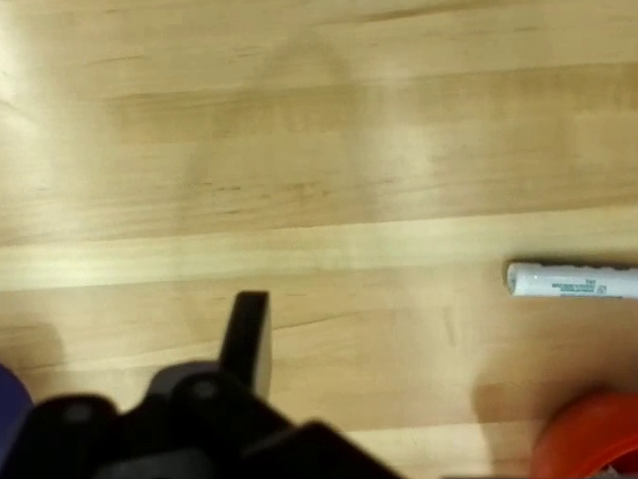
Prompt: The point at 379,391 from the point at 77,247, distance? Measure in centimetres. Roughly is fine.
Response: It's about 20 centimetres.

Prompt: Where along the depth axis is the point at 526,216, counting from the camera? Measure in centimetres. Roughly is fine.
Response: Roughly 38 centimetres from the viewpoint.

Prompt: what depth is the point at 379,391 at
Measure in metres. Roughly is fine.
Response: Looks like 0.42 metres.

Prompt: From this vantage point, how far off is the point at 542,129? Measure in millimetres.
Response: I'd say 368 millimetres.

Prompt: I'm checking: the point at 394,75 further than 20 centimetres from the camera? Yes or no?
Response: yes

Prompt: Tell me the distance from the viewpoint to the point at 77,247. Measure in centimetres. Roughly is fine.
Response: The point at 77,247 sits about 40 centimetres away.

